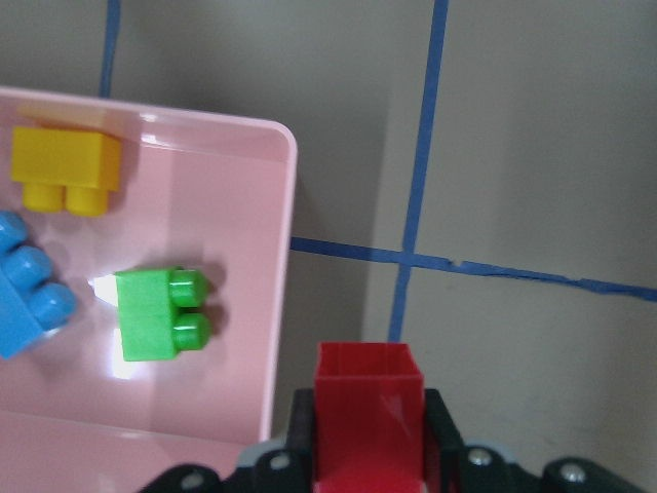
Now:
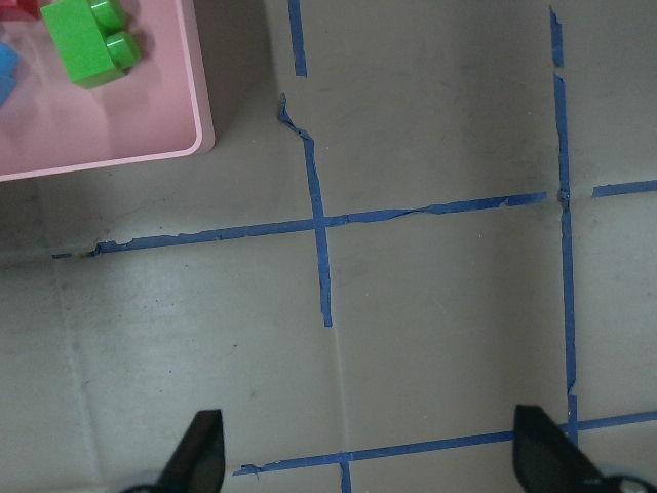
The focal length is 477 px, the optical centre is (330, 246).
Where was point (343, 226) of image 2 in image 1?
out of view
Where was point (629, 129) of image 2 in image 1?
out of view
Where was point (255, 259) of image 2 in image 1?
out of view
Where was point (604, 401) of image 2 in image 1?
out of view
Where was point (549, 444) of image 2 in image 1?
on the gripper
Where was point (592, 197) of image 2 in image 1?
out of view
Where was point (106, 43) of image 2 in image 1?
[173, 328]
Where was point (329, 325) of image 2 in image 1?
out of view
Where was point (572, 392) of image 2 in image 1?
out of view
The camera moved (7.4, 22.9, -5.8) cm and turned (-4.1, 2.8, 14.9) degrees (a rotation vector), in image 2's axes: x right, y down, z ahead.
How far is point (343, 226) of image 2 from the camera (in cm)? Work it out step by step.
In image 1: out of view, so can't triangulate
Depth: about 45.5 cm
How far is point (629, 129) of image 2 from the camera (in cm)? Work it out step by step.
In image 1: out of view, so can't triangulate
Depth: about 45.6 cm
